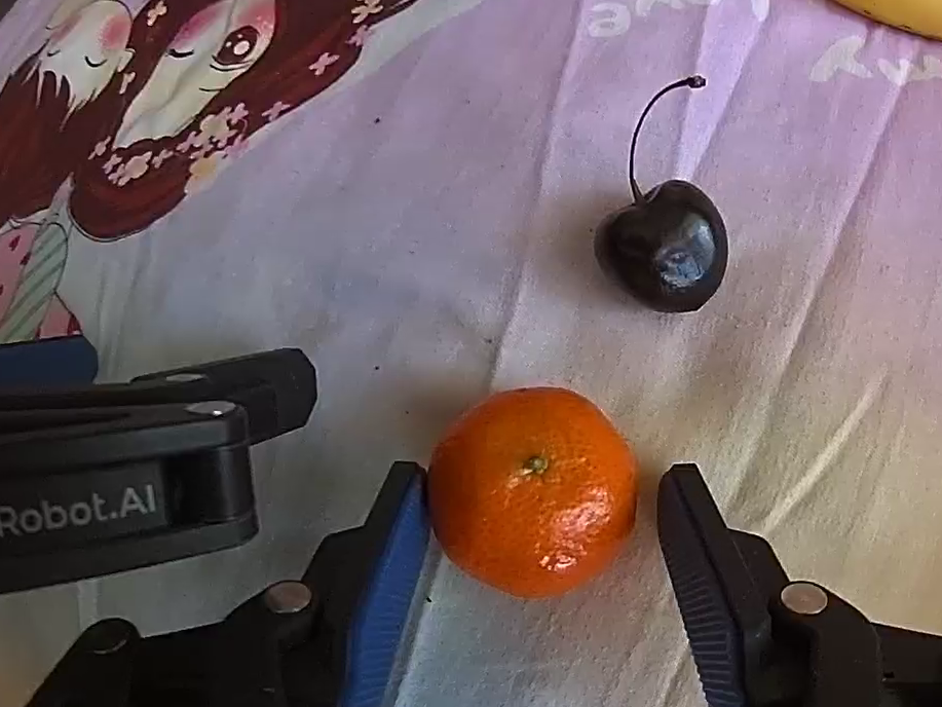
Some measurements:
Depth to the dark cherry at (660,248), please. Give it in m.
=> The camera is 0.128 m from the dark cherry at (660,248).
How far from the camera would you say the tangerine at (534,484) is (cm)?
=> Maybe 10.5 cm.
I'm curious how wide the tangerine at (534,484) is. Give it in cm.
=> That'd be about 3.9 cm.
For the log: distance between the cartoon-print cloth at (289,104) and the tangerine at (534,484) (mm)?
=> About 160 mm apart.
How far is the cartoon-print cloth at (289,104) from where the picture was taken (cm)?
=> I'd say 19.6 cm.
